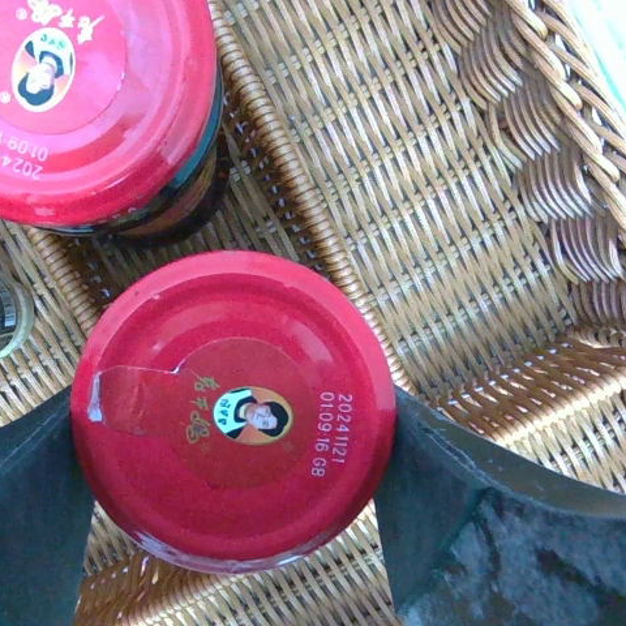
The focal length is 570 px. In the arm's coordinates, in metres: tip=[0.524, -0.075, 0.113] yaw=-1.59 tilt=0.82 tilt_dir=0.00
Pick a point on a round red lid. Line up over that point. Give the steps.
Round red lid: pixel (234, 404)
Spot straight below the gripper: (233, 385)
Offset right in the picture ≈ 0.001 m
Offset up in the picture ≈ 0.004 m
Picture right, in the arm's axes = (cos(yaw), sin(yaw)) = (cos(-1.59), sin(-1.59)) = (-0.019, -1.000)
Picture up, in the arm's axes = (-sin(yaw), cos(yaw)) = (1.000, -0.019)
Move = offset right × picture right + offset up × picture up = 0.001 × (-0.019, -1.000) + 0.004 × (1.000, -0.019) = (0.004, -0.001) m
Goal = tip + move = (0.524, -0.075) + (0.004, -0.001) = (0.528, -0.076) m
Distance to move = √(0.004² + (-0.001)²) = 0.004 m
Lined up to begin with (within 0.02 m)? 0.004 < 0.02, so yes
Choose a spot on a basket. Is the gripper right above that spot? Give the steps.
Basket: pixel (437, 176)
Spot straight below the gripper: (233, 385)
Offset right in the picture ≈ 0.084 m
Offset up in the picture ≈ 0.075 m
Picture right, in the arm's axes = (cos(yaw), sin(yaw)) = (cos(-1.59), sin(-1.59)) = (-0.019, -1.000)
Picture up, in the arm's axes = (-sin(yaw), cos(yaw)) = (1.000, -0.019)
Move = offset right × picture right + offset up × picture up = 0.084 × (-0.019, -1.000) + 0.075 × (1.000, -0.019) = (0.073, -0.085) m
Goal = tip + move = (0.524, -0.075) + (0.073, -0.085) = (0.597, -0.160) m
Distance to move = √(0.073² + (-0.085)²) = 0.112 m
Lined up (within 0.02 m)? 0.112 ≥ 0.02, so no
